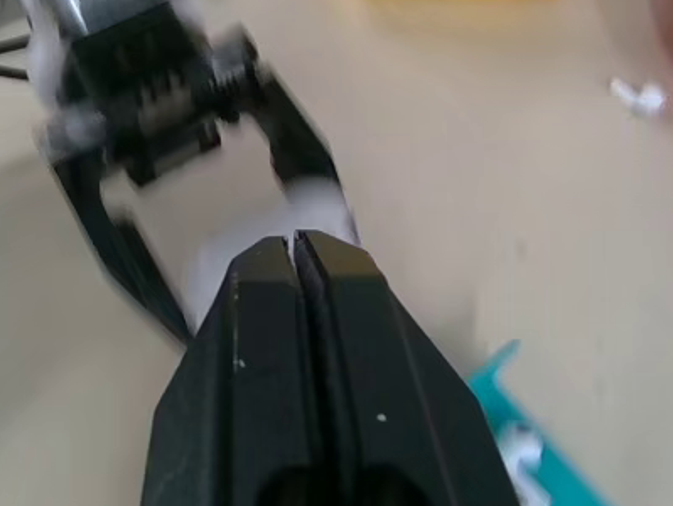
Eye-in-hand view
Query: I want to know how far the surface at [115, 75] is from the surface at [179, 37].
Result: The surface at [115, 75] and the surface at [179, 37] are 0.9 in apart.
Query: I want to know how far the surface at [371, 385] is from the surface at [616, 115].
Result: The surface at [371, 385] and the surface at [616, 115] are 15.2 in apart.
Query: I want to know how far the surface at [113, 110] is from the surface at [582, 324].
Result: The surface at [113, 110] and the surface at [582, 324] are 8.9 in apart.
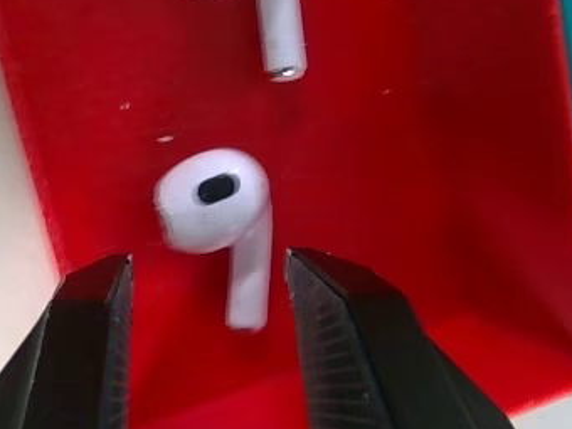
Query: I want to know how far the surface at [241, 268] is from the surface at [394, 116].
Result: The surface at [241, 268] and the surface at [394, 116] are 1.7 in apart.
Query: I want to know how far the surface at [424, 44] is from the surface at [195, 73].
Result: The surface at [424, 44] and the surface at [195, 73] are 1.8 in apart.
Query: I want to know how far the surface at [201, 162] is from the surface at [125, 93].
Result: The surface at [201, 162] and the surface at [125, 93] are 0.7 in apart.
